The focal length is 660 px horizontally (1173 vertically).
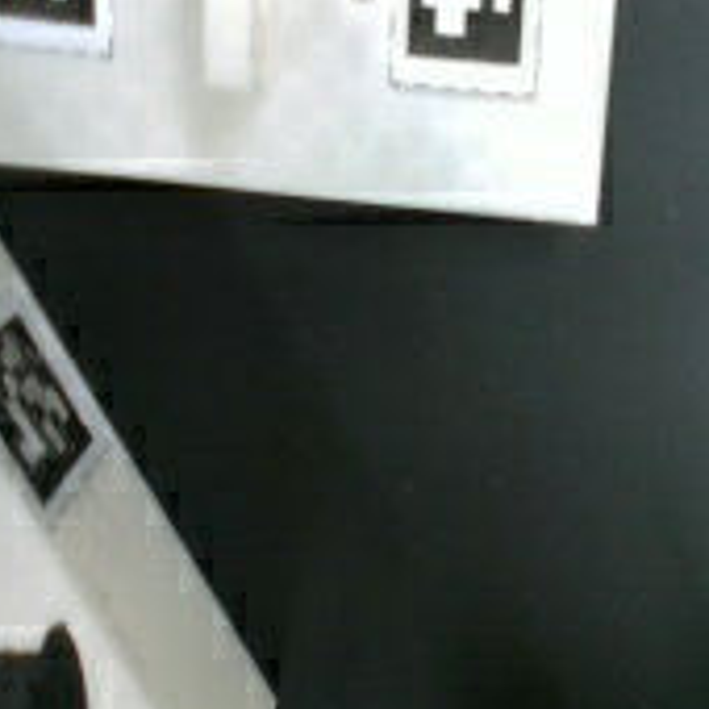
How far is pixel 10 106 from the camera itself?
0.120 metres

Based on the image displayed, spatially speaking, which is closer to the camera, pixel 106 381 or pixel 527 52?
pixel 527 52

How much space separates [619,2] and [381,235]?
0.169 feet

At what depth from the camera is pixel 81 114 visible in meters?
0.120

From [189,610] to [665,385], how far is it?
0.100m

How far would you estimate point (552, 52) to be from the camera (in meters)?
0.112

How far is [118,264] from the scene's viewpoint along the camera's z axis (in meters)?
0.134

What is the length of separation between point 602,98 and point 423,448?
5.2 centimetres

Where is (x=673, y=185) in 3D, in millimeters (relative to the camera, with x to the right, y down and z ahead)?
(63, -19, 127)

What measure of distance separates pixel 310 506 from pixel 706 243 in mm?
86

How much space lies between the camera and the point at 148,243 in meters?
0.134

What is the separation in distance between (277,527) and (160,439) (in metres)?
0.026

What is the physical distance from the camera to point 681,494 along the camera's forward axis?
0.447ft

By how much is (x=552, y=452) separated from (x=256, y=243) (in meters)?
0.066

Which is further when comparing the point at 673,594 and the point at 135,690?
the point at 673,594

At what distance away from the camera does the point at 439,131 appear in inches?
4.52

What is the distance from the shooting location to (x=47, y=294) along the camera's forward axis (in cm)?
13.6

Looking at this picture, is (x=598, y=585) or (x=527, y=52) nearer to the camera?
(x=527, y=52)

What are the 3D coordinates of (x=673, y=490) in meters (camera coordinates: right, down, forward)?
(0.067, 0.016, 0.136)

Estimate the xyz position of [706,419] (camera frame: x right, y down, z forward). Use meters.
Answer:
(0.073, 0.008, 0.134)

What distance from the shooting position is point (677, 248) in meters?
0.129
